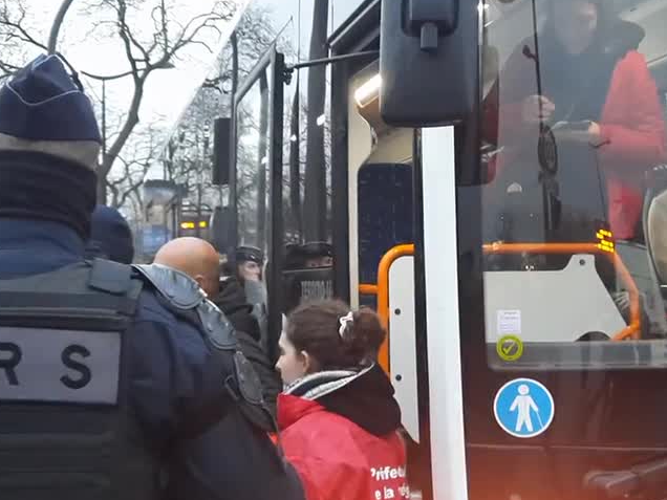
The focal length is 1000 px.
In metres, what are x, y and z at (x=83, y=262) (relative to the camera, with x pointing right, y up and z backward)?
(-0.51, -0.03, -2.02)

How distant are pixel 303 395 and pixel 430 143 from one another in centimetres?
88

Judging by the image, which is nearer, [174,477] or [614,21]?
[174,477]

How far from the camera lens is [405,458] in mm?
3031

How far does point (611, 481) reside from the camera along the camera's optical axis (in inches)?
91.4

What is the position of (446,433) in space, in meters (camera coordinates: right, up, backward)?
(0.29, -0.47, -2.54)

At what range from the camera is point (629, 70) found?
257 cm

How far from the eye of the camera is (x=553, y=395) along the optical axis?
241 centimetres

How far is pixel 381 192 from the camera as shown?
3670 mm

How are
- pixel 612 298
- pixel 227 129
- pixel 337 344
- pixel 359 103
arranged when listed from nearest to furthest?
pixel 612 298, pixel 337 344, pixel 359 103, pixel 227 129

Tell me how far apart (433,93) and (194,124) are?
23.7 feet

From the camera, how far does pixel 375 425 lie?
2.90 m

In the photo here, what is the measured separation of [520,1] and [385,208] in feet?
3.98

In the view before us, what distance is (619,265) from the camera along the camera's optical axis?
2.51 meters

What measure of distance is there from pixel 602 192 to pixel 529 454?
68 centimetres

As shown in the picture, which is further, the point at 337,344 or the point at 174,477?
the point at 337,344

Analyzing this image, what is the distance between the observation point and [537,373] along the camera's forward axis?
2.44 metres

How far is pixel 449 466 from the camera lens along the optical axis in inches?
99.1

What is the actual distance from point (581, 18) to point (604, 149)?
0.34m

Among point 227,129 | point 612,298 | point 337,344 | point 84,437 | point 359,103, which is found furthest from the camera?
point 227,129

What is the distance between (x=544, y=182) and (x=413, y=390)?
1.00 metres

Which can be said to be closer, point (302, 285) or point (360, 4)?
point (360, 4)

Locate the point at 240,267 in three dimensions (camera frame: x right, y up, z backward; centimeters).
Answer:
(-56, -11, -596)
